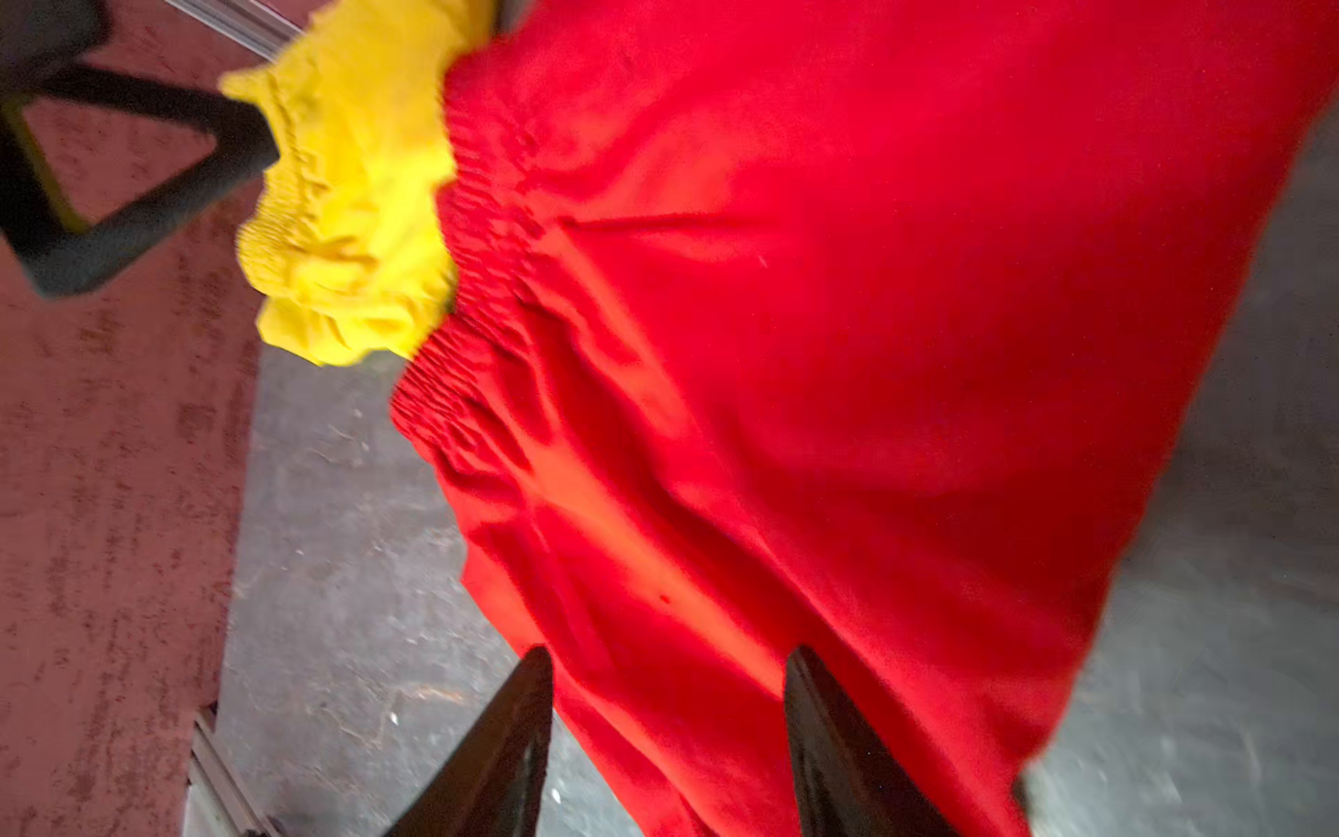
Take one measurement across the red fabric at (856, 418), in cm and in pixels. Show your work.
Actual size ≈ 27.7 cm
Opposite edges: (395, 418), (1179, 418)
Apparent size = 1179 - 395 = 784 px
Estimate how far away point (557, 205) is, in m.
0.189
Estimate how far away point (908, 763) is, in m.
0.124
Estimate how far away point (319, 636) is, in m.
0.384
